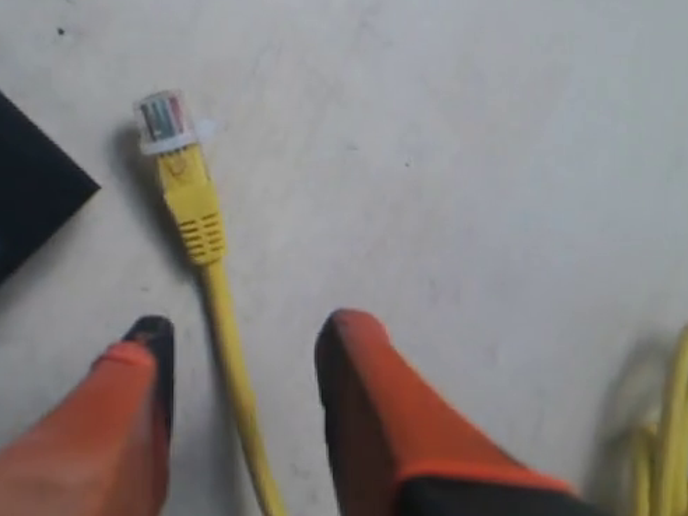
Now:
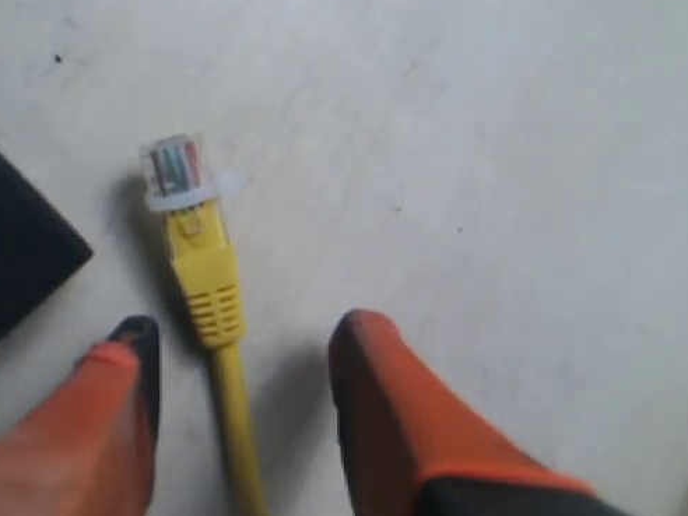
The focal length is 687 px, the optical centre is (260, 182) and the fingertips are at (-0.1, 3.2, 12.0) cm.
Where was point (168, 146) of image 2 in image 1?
[155, 100]
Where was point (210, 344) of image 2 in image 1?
[199, 262]
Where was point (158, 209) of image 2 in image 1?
[150, 152]
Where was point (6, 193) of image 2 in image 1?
[28, 141]
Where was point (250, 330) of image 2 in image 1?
[232, 250]
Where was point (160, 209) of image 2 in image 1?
[151, 152]
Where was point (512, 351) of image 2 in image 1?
[454, 267]
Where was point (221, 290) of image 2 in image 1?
[206, 217]
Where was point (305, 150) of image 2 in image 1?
[272, 100]
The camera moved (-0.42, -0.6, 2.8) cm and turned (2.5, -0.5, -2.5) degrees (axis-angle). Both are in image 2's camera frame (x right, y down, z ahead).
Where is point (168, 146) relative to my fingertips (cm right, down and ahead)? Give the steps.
Same point in image 1: (155, 100)
Lens distortion: small
Without the rotation = (155, 100) rotated by (-2.5, 0.5, 2.5) degrees = (165, 126)
Disparity in y = 126 − 146 = -20 px
Pixels from centre = 126 − 182 = -56 px
Depth = (focal length × move down − pixels from centre × move ahead) / disparity = (687 × (-0.6) − (-56) × 2.8) / (-20) = (-412.2 − (-156.8)) / (-20) = -255.4 / (-20) = 12.8 cm
Right of the camera = (x − centre x) × depth / focal length = (168 − 260) × 12.8 / 687 = -1.7 cm
Down from the camera = (y − centre y) × depth / focal length = (146 − 182) × 12.8 / 687 = -0.7 cm
Offset = (right, down, depth) − fingertips = (-1.7, -0.7, 12.8) − (-0.1, 3.2, 12.0) = (-1.6, -3.9, 0.8) cm
Between the fingers? no
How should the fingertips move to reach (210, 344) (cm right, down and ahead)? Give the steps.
Same point in image 1: (199, 262)
Lens distortion: small
Without the rotation = (199, 262) rotated by (-2.5, 0.5, 2.5) degrees = (201, 290)
Disparity in y = 290 − 344 = -54 px
Pixels from centre = 290 − 182 = 108 px
Depth = (focal length × move down − pixels from centre × move ahead) / disparity = (687 × (-0.6) − 108 × 2.8) / (-54) = (-412.2 − 302.4) / (-54) = -714.6 / (-54) = 13.2 cm
Right of the camera = (x − centre x) × depth / focal length = (210 − 260) × 13.2 / 687 = -1.0 cm
Down from the camera = (y − centre y) × depth / focal length = (344 − 182) × 13.2 / 687 = 3.1 cm
Offset = (right, down, depth) − fingertips = (-1.0, 3.1, 13.2) − (-0.1, 3.2, 12.0) = (-0.9, -0.1, 1.2) cm
Between the fingers? maybe
